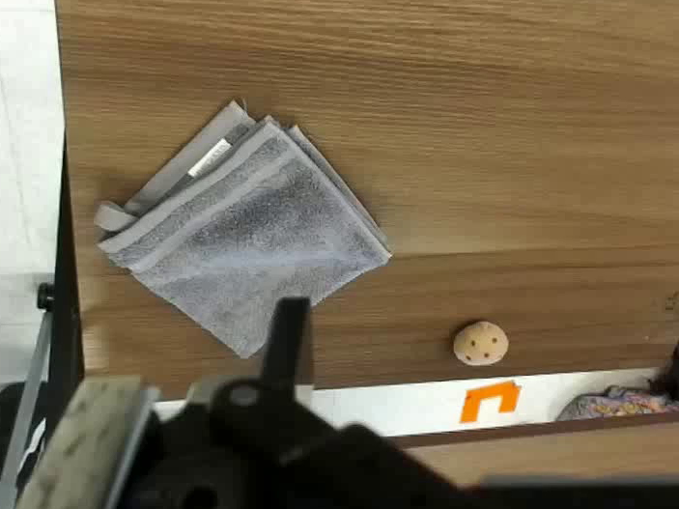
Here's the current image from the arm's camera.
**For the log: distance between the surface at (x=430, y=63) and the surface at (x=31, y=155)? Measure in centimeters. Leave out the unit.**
84.6

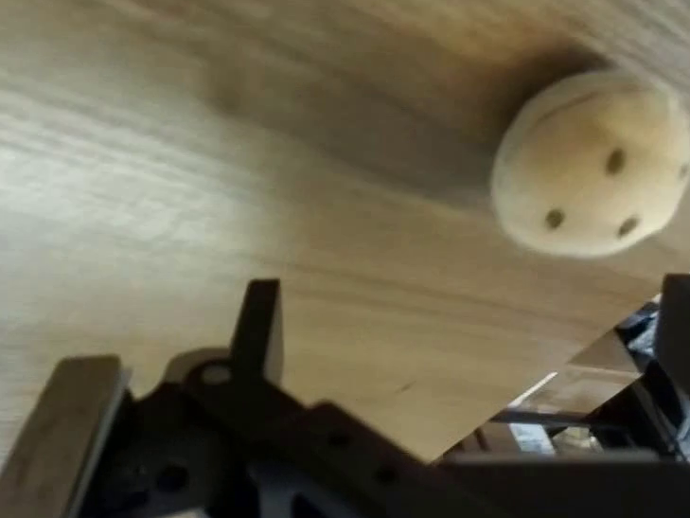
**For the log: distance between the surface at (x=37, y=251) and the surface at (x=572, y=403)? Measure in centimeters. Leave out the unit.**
146.5

